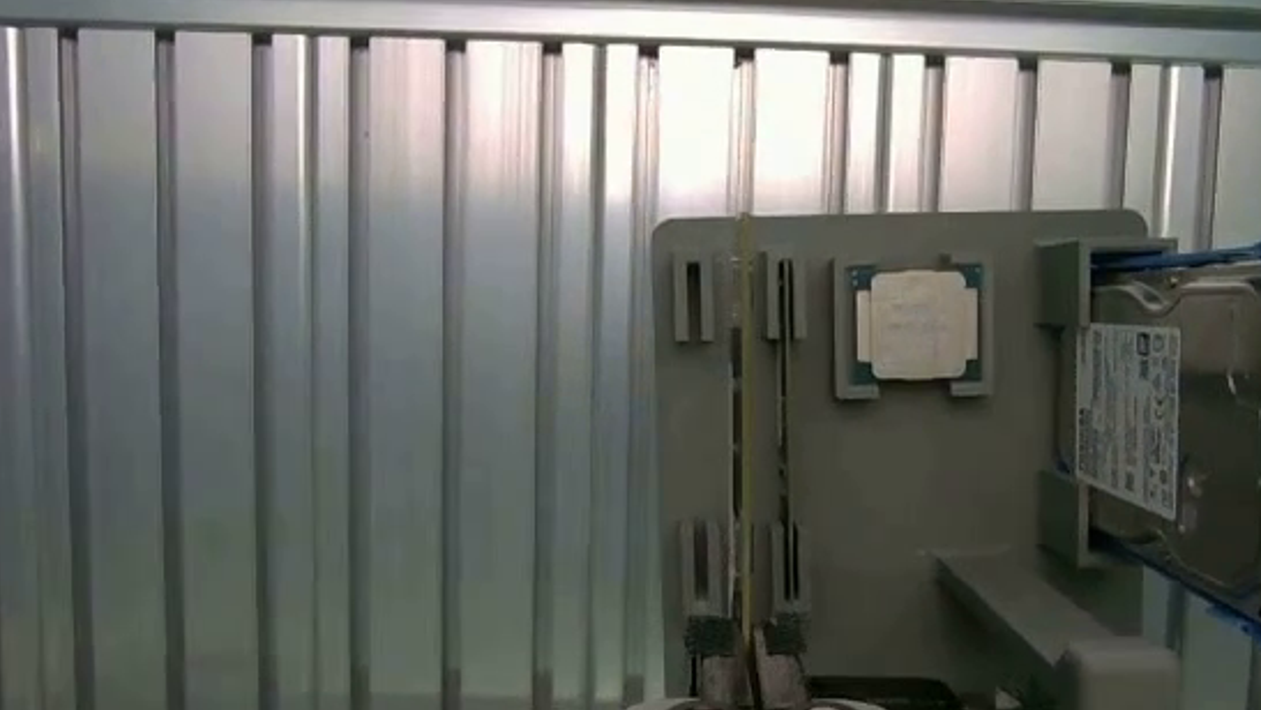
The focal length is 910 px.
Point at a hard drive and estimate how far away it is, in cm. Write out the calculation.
Pixel: (1220, 462)
Edges: (1221, 266), (1221, 605)
Apparent size = 605 − 266 = 339 px
True size ≈ 10.1 cm
Depth = focal length × true size ÷ apparent size = 910 × 10.1 ÷ 339 = 27.1 cm
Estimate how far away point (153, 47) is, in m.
0.372
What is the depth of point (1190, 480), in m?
0.279
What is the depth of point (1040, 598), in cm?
32.7
